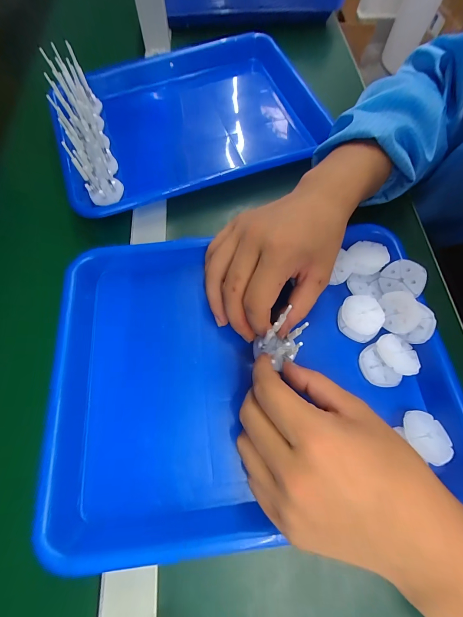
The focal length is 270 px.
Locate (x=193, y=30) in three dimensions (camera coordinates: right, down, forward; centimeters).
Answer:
(-6.8, -49.0, 44.0)

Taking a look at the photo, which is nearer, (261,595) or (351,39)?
(261,595)

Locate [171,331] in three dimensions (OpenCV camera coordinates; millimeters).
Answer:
(-64, 23, 280)

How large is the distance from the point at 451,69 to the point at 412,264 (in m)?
0.190

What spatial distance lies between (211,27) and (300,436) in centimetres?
63.9

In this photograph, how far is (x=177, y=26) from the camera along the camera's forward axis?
16.93 inches

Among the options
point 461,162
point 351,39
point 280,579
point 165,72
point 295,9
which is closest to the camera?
point 280,579

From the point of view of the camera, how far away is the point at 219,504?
0.217 metres

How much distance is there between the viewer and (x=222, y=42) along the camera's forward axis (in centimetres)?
36.7

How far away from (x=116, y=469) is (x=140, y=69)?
0.491m

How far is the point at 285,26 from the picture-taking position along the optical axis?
44.5 centimetres

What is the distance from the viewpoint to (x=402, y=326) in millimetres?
245

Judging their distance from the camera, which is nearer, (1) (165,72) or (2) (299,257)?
(2) (299,257)

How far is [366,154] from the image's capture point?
0.242 metres

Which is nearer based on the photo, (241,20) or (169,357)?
(169,357)

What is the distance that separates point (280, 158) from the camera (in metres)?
0.308

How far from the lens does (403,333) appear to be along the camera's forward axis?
9.69 inches

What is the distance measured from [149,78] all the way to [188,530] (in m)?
0.525

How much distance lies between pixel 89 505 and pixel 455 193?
438mm

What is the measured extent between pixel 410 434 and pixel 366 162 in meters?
0.237

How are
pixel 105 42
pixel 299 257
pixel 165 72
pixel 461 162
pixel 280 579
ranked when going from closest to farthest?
pixel 299 257 < pixel 280 579 < pixel 461 162 < pixel 165 72 < pixel 105 42

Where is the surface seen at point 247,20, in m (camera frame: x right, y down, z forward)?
(0.028, -0.494, 0.429)

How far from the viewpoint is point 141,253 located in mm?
263
